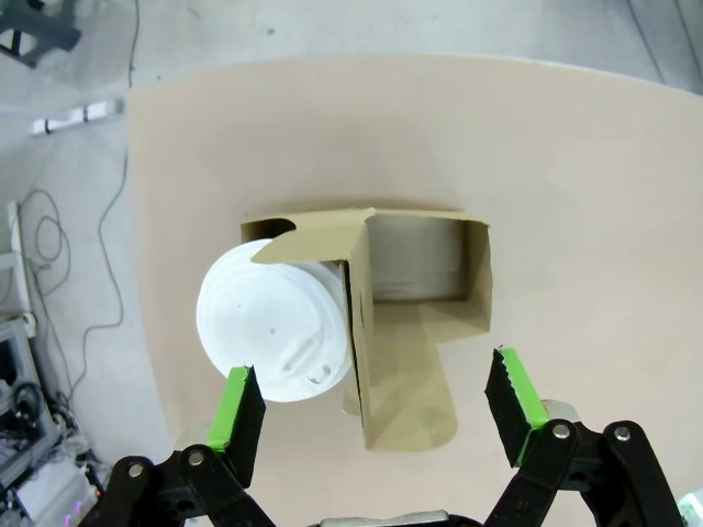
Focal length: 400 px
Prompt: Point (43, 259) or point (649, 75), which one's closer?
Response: Point (649, 75).

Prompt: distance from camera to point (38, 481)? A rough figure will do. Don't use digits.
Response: One thousand one hundred ninety-two millimetres.

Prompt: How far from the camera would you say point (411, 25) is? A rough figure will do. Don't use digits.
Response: One thousand one hundred fifteen millimetres.

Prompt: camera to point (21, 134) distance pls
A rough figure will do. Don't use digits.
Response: One thousand two hundred seventy-five millimetres.

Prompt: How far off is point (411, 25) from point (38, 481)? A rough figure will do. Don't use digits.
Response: Two thousand three hundred sixty-one millimetres.

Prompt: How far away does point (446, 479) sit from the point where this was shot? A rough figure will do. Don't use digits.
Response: Four hundred eight millimetres.

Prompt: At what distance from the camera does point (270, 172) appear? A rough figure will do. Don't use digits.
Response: Three hundred sixty millimetres.

